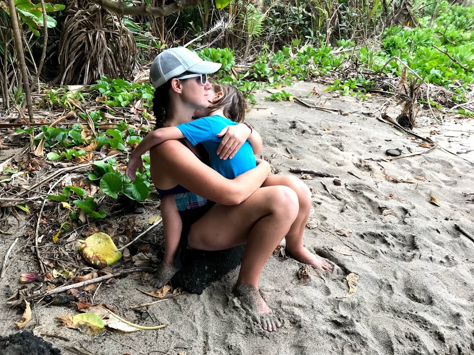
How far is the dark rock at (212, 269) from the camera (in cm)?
200.0
